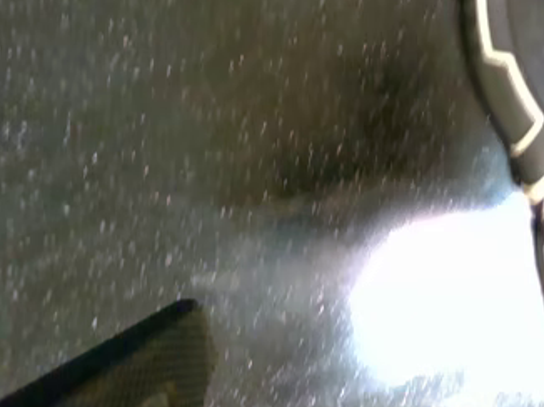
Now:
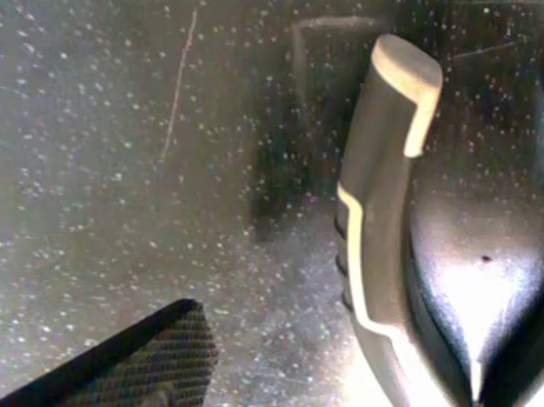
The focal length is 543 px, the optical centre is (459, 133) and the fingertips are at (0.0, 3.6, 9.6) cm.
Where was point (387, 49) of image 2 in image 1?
out of view
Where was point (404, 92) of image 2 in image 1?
out of view
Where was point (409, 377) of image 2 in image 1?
[520, 98]
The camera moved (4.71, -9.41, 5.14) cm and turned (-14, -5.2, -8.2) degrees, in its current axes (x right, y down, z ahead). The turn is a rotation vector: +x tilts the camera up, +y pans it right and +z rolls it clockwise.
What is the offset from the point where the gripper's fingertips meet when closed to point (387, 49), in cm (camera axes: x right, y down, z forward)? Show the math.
In image 1: out of view, so can't triangulate
Depth by eye ~ 8.6 cm
Right of the camera = (x - centre x) * depth / focal length = (387 - 459) * 8.6 / 543 = -1.1 cm
Down from the camera = (y - centre y) * depth / focal length = (49 - 133) * 8.6 / 543 = -1.3 cm
From the fingertips = (right, down, depth) - fingertips = (-1.1, -1.3, 8.6) - (0.0, 3.6, 9.6) = (-1.1, -4.9, -1.0) cm
Between the fingers? no
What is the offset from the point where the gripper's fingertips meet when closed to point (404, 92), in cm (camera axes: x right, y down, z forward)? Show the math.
In image 1: out of view, so can't triangulate
Depth by eye ~ 8.3 cm
Right of the camera = (x - centre x) * depth / focal length = (404 - 459) * 8.3 / 543 = -0.8 cm
Down from the camera = (y - centre y) * depth / focal length = (92 - 133) * 8.3 / 543 = -0.6 cm
From the fingertips = (right, down, depth) - fingertips = (-0.8, -0.6, 8.3) - (0.0, 3.6, 9.6) = (-0.8, -4.2, -1.3) cm
Between the fingers? no
